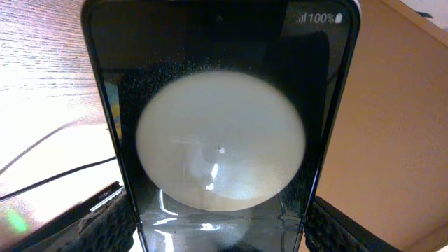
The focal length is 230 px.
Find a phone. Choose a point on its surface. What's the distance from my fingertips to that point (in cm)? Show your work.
Where the fingertips would meet: pixel (222, 206), depth ≈ 9.5 cm
Phone: pixel (221, 72), depth ≈ 6.7 cm
Ahead = object depth − fingertip depth = 6.7 − 9.5 = -2.8 cm
Right of the fingertips ≈ 0.0 cm
Down from the fingertips ≈ -5.0 cm
Distance = √(ahead² + right² + down²) = √((-2.8)² + 0.0² + (-5.0)²) = 5.7 cm
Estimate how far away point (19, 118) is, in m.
0.195
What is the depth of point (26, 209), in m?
0.305
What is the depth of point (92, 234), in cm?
6.3
